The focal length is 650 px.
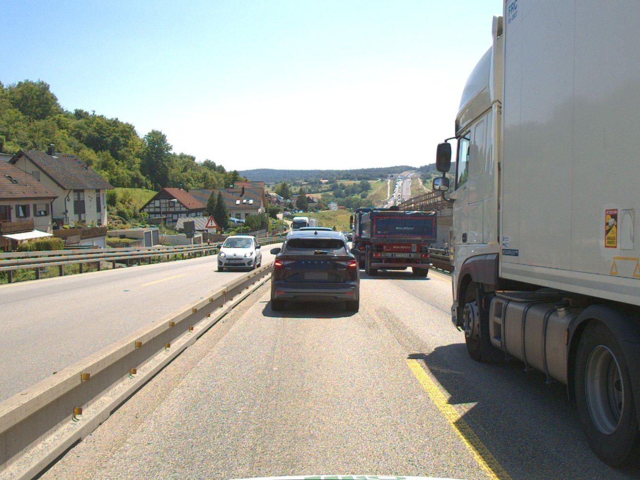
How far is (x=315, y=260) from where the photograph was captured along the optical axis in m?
12.2

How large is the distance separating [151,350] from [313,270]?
5375 mm

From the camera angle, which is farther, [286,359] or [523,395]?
[286,359]

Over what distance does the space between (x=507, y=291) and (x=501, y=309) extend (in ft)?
0.88

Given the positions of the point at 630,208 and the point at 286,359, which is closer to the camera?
the point at 630,208

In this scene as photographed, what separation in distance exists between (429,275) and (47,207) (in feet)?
180

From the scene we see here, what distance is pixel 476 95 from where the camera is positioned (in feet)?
26.2

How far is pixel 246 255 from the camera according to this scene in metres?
28.3

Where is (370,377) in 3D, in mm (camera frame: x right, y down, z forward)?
(546, 1427, 7034)

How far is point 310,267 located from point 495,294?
17.7 feet

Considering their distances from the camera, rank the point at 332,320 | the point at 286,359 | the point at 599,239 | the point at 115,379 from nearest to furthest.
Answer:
the point at 599,239 → the point at 115,379 → the point at 286,359 → the point at 332,320

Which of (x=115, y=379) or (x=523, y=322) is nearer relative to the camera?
(x=115, y=379)

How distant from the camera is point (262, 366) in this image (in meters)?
7.55

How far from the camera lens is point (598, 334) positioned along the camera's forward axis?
15.2ft

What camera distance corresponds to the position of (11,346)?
28.8 feet

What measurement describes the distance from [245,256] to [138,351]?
21.8 metres

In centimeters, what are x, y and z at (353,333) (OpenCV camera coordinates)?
(52, 141, 1022)

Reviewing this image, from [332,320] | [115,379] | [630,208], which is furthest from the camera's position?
[332,320]

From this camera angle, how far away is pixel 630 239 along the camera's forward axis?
13.6 ft

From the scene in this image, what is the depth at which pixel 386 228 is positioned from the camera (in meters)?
24.3

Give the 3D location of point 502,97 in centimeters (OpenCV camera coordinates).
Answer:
(200, -149, 707)

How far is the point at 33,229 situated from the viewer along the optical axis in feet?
209

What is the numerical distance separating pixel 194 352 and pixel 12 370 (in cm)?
217
